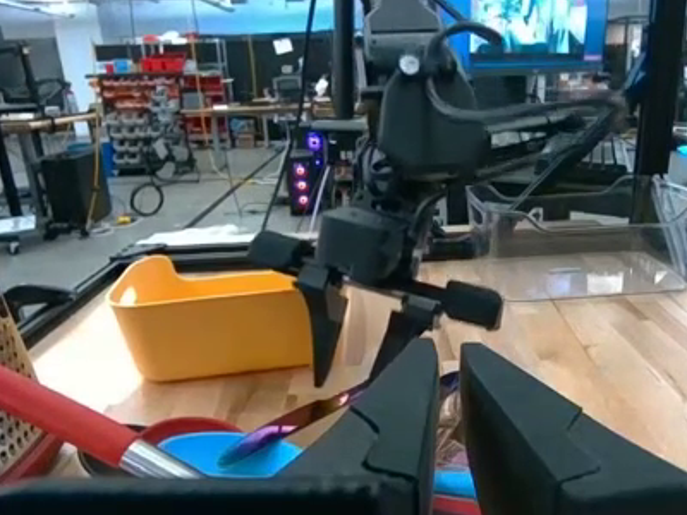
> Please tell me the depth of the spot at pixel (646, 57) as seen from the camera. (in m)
0.656 meters
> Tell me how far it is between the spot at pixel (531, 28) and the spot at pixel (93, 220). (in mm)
3374 millimeters
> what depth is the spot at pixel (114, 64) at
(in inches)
176.1 inches
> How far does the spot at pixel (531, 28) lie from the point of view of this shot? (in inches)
43.2 inches
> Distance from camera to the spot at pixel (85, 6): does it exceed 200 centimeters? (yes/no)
yes
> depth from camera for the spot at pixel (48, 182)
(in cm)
370.7 centimeters
